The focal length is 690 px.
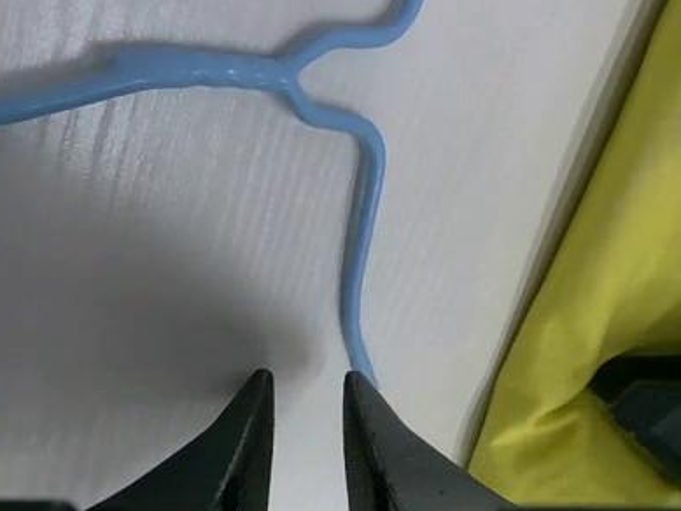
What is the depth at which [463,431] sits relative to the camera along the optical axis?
20.7 centimetres

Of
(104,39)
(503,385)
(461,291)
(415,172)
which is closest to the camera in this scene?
(104,39)

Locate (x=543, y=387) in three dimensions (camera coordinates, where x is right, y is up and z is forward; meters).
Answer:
(0.059, -0.039, 0.200)

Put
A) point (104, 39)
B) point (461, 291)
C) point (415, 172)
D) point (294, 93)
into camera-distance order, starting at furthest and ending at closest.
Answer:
point (461, 291), point (415, 172), point (294, 93), point (104, 39)

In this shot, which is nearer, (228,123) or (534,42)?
(228,123)

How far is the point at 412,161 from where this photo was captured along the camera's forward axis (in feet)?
0.49

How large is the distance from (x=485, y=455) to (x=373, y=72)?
127mm

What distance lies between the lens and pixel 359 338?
0.518 feet

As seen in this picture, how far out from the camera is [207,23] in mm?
109

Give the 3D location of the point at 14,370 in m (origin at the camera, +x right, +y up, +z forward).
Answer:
(-0.053, -0.019, 0.109)

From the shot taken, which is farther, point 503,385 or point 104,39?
point 503,385

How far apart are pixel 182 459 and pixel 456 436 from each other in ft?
0.42

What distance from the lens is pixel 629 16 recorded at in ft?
0.59

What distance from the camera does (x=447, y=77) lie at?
0.15m

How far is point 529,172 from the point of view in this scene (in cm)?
17.9

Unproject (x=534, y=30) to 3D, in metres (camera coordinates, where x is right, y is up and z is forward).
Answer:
(0.044, 0.050, 0.159)

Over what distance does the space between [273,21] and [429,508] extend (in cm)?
8.1

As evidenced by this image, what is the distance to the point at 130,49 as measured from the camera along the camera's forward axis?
0.10m

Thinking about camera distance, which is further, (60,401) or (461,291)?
(461,291)

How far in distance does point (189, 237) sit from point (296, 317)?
0.03 metres

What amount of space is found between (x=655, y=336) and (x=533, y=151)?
7.8 cm

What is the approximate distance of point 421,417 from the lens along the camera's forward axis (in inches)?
7.47

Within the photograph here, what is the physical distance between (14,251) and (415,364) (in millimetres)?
107
